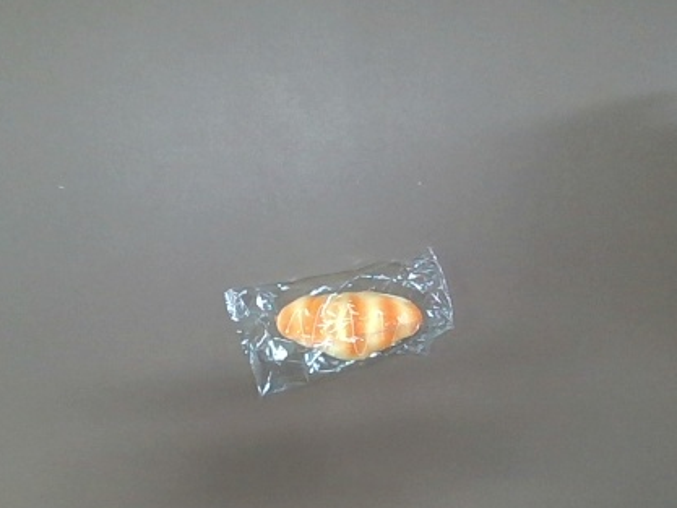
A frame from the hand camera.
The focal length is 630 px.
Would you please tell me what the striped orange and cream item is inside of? It is inside a clear, crinkly plastic wrapper.
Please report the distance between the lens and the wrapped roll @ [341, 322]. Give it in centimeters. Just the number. 58.4
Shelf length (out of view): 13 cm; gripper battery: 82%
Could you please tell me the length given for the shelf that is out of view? The shelf's length is given as 13 cm.
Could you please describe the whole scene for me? A plain grey-brown surface fills the view, with soft shadows across parts of it. A single bread-like item in clear packaging lies below the middle of the photo, and the rest of the surface is almost empty.
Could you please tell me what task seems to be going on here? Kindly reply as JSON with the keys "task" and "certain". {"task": "unclear; possibly preparing to pick up the item on the surface", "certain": false}
